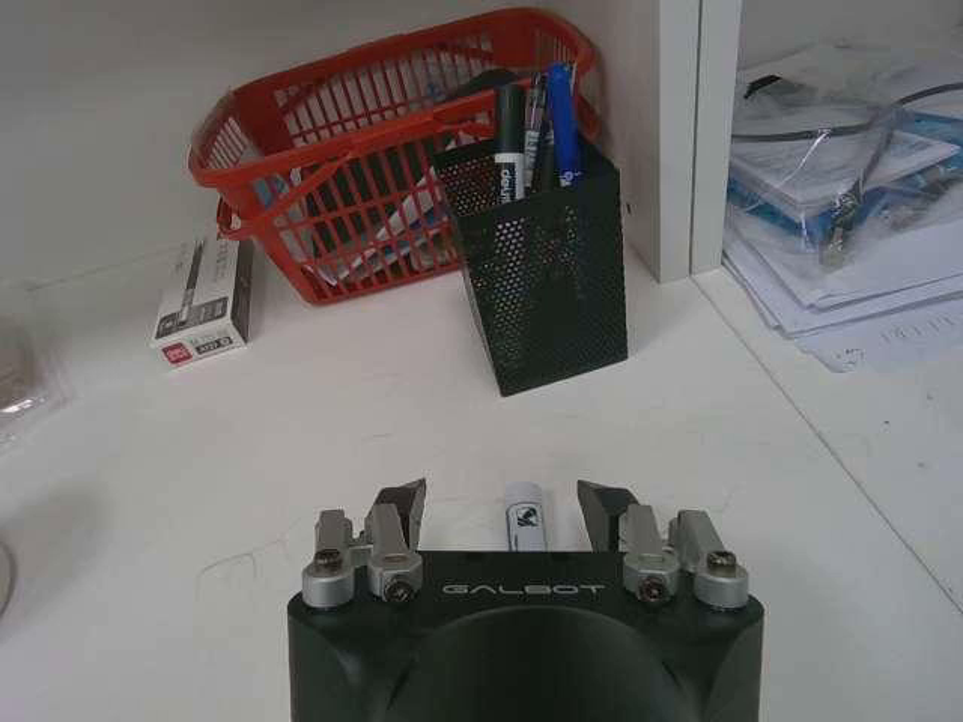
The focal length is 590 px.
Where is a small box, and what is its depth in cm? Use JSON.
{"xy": [202, 295], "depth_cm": 42.0}
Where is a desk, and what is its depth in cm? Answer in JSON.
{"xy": [677, 452], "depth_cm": 27.1}
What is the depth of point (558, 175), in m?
0.292
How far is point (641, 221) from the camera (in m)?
0.356
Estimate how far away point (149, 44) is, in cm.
43.2
